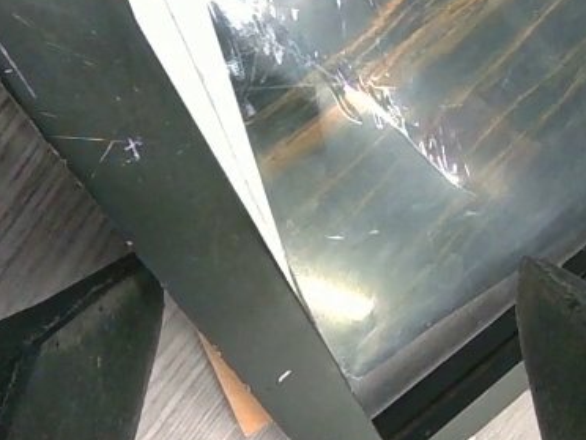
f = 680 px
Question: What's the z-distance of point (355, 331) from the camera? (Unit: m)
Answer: 0.194 m

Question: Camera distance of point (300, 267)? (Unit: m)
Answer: 0.168 m

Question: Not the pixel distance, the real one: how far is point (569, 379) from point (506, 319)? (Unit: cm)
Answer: 12.6 cm

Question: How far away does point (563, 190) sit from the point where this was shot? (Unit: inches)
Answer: 8.4 in

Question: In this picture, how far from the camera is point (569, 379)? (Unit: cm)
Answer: 11.1 cm

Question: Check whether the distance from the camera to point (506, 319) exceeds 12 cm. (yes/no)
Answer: Yes

